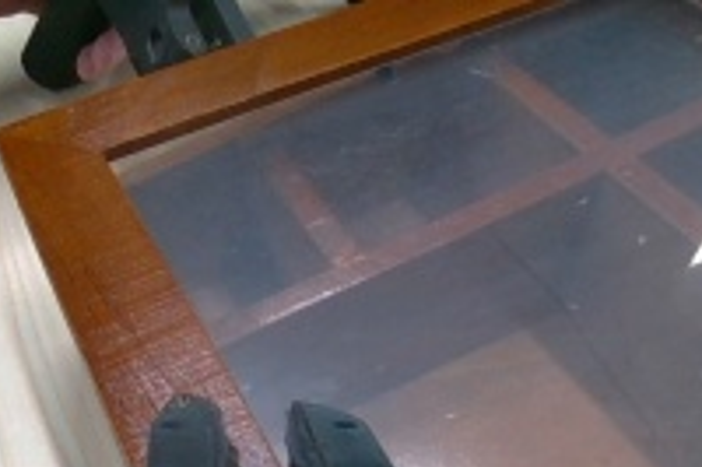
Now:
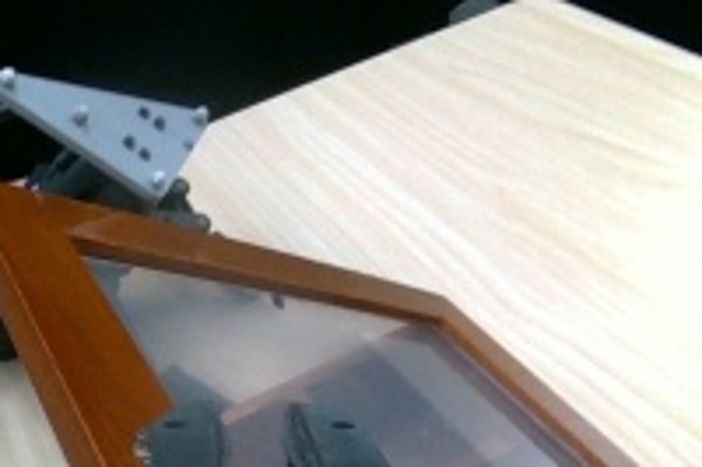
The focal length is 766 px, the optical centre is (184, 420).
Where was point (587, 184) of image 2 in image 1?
out of view
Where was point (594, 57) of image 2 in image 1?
out of view
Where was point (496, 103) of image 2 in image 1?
out of view
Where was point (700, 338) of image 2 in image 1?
out of view
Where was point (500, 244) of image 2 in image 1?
out of view
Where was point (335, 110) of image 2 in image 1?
out of view
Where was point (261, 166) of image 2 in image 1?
out of view
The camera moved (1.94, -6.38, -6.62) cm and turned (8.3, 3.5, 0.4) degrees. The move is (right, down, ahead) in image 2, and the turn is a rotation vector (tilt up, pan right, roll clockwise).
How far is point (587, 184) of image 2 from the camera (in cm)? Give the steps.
Match in image 1: out of view, so can't triangulate
Depth by eye ≈ 42.0 cm
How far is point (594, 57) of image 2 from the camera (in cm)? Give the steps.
Match in image 1: out of view, so can't triangulate
Depth by eye ≈ 50.1 cm
